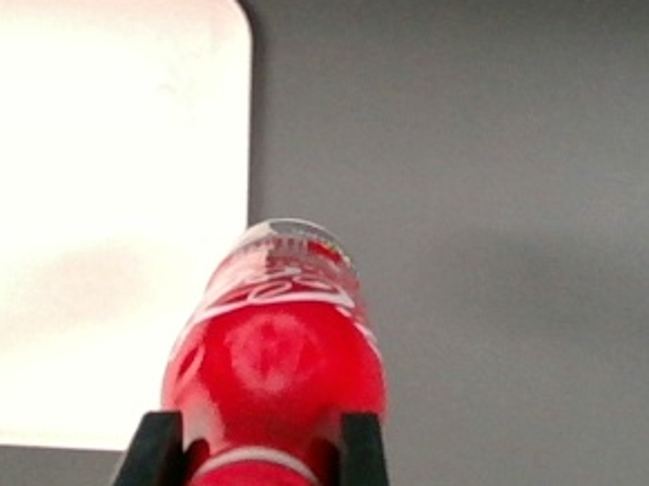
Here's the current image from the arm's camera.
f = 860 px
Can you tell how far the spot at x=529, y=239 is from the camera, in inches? Approx. 19.2 in
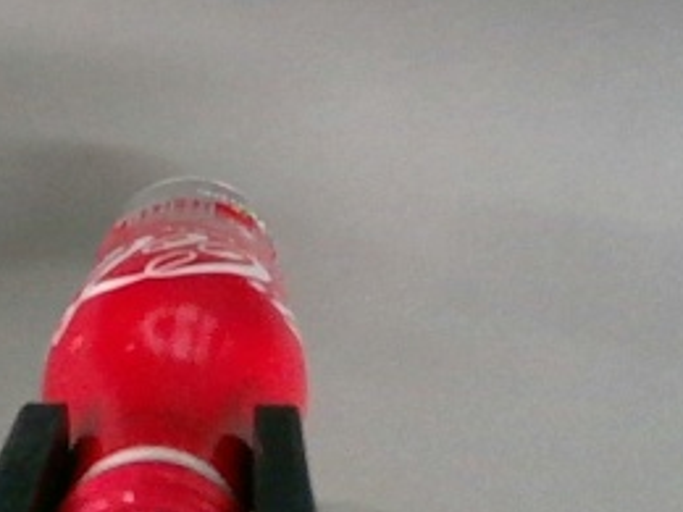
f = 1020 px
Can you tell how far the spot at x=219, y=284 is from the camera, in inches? Approx. 6.7 in
